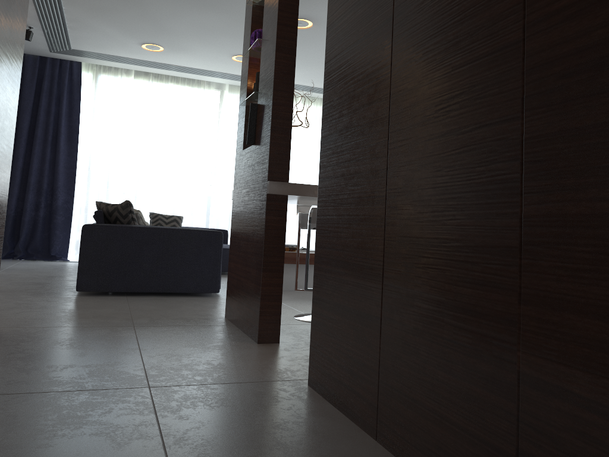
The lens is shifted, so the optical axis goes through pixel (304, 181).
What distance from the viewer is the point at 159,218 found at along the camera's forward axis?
6.41m

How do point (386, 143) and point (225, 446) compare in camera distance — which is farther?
point (386, 143)

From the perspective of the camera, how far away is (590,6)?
0.85m

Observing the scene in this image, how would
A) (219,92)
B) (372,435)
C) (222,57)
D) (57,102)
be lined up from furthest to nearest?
(219,92), (57,102), (222,57), (372,435)

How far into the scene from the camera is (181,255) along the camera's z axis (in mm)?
3903

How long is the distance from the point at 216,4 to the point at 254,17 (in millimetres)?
1869

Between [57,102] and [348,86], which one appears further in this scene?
[57,102]

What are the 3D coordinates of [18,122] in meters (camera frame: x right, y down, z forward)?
(-3.57, -0.74, 6.54)

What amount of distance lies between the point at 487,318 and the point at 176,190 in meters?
6.50

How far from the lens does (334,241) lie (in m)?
1.72

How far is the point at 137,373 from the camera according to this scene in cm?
185

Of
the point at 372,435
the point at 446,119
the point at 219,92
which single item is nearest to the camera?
the point at 446,119

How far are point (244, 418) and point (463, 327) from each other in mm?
735

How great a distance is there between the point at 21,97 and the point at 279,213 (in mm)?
5389

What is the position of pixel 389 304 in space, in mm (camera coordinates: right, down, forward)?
(219, 318, 1359)

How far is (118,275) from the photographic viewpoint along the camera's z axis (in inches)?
147

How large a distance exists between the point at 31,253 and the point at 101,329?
4.58 m

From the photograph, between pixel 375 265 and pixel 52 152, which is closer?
pixel 375 265

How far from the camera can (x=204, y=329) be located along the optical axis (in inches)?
106

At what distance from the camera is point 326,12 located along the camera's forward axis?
484 centimetres

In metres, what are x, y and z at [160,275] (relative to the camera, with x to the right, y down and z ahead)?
(-1.05, 0.69, 3.84)

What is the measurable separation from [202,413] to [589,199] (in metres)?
1.18

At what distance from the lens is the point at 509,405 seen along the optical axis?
37.0 inches
